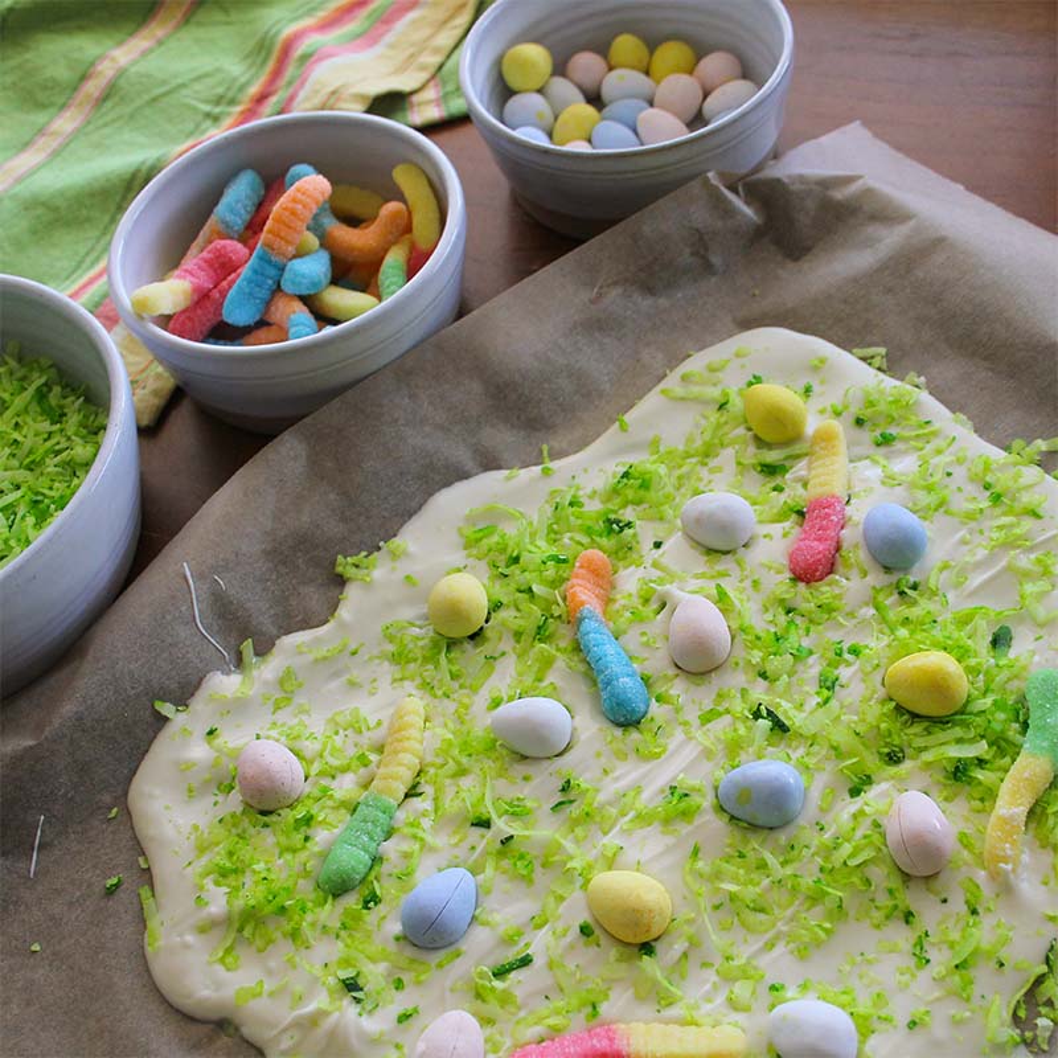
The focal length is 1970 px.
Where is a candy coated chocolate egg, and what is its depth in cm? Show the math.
Pixel: (439, 909)
Edge pixels: (411, 942), (470, 873)
Apparent size = √((470 - 411)² + (942 - 873)²) = 91 px
Actual size ≈ 2.4 cm
Depth = focal length · actual size / apparent size = 1970 · 2.4 / 91 = 52.0 cm
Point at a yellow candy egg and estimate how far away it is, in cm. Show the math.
Pixel: (927, 684)
Edge pixels: (885, 676), (968, 691)
Apparent size = √((968 - 885)² + (691 - 676)²) = 84 px
Actual size ≈ 2.3 cm
Depth = focal length · actual size / apparent size = 1970 · 2.3 / 84 = 53.9 cm
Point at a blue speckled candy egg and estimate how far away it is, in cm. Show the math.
Pixel: (763, 792)
Edge pixels: (718, 791), (803, 795)
Apparent size = √((803 - 718)² + (795 - 791)²) = 85 px
Actual size ≈ 2.3 cm
Depth = focal length · actual size / apparent size = 1970 · 2.3 / 85 = 53.3 cm
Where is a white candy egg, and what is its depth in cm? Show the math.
Pixel: (918, 835)
Edge pixels: (906, 791), (930, 873)
Apparent size = √((930 - 906)² + (873 - 791)²) = 85 px
Actual size ≈ 2.2 cm
Depth = focal length · actual size / apparent size = 1970 · 2.2 / 85 = 51.0 cm
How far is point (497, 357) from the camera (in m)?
0.636
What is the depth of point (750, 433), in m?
0.615
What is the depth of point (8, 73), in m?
0.755
